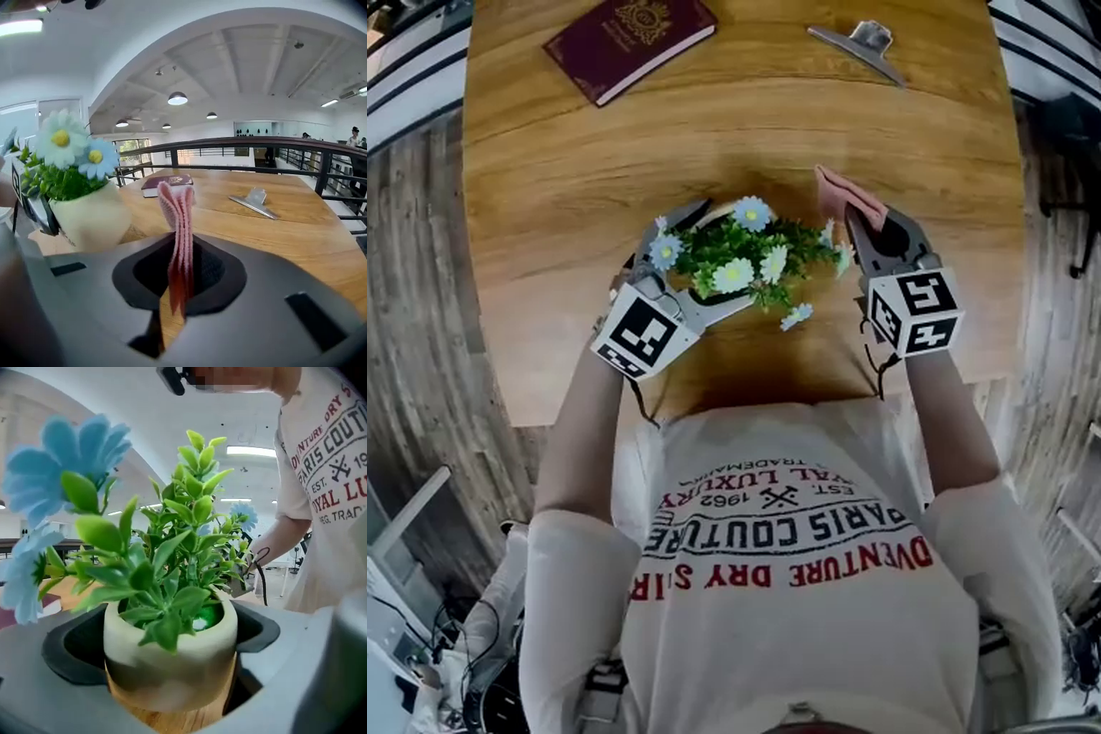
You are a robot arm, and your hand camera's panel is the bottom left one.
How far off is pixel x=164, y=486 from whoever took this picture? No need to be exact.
I'd estimate 1.9 m.
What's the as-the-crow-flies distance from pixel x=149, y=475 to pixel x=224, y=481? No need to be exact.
Roughly 3.1 m.
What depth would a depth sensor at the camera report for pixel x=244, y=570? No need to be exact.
Close to 0.2 m.
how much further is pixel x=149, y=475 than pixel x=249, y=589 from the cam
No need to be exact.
Pixel x=149, y=475 is farther by 1.3 m.
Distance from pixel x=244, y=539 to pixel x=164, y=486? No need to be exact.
Roughly 2.2 m in a straight line.
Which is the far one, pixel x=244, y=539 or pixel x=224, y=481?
Farther: pixel x=224, y=481
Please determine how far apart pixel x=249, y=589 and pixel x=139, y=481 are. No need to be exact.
About 4.3 m apart.
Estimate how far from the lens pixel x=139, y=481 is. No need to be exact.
I'd estimate 3.3 m.
